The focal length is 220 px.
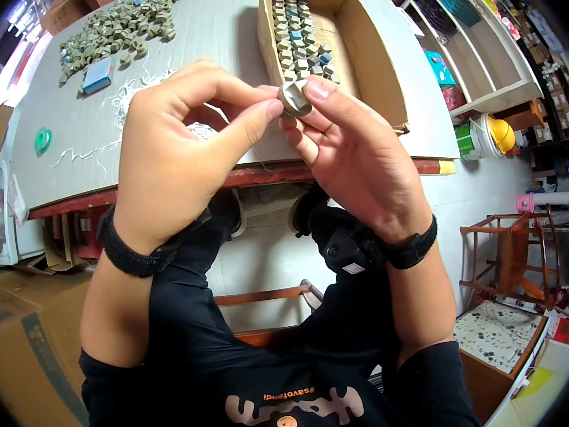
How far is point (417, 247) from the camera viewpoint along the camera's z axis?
0.522ft

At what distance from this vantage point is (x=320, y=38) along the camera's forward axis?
1.120ft

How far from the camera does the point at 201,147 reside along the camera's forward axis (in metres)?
0.103

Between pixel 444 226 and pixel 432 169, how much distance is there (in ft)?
3.894

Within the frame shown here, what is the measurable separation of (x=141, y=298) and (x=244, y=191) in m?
0.546

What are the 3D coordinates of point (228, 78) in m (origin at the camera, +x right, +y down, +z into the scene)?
(-0.030, -0.075, 0.102)

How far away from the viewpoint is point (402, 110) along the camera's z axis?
269 millimetres

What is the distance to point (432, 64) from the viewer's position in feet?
2.505

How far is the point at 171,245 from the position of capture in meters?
0.139

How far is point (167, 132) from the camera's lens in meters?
0.091

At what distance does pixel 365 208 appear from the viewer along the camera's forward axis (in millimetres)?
167

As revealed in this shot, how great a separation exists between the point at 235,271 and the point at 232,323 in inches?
11.21

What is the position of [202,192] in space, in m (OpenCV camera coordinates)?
(-0.044, -0.011, 0.112)

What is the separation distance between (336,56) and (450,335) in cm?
51.9

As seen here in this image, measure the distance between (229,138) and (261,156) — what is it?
21.5 centimetres

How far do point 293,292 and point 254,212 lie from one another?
0.406 m

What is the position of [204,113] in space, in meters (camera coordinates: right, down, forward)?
(-0.062, -0.078, 0.150)

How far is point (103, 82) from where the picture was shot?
0.813 feet
